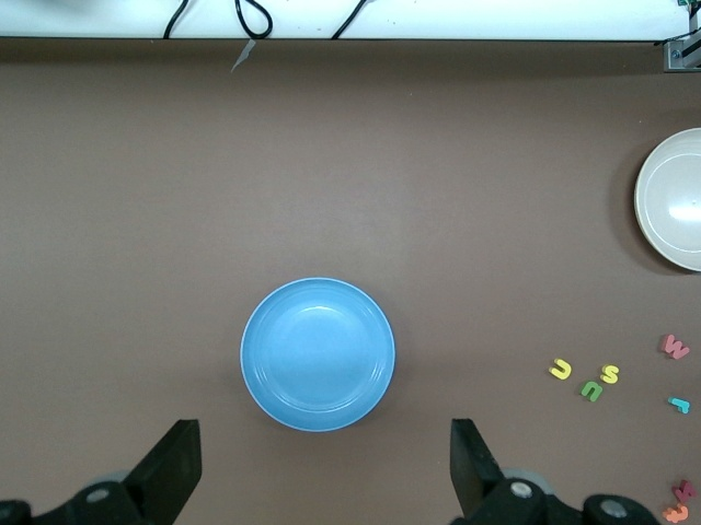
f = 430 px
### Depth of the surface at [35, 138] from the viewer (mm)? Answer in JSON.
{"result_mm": 561}

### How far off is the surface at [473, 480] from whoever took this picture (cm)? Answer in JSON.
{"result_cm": 12.0}

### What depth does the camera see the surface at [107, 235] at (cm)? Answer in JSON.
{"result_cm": 56.1}

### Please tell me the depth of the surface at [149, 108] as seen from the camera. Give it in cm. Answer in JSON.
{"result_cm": 56.9}

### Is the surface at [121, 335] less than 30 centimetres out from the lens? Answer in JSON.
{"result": false}

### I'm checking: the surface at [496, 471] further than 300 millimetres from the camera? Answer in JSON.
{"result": false}

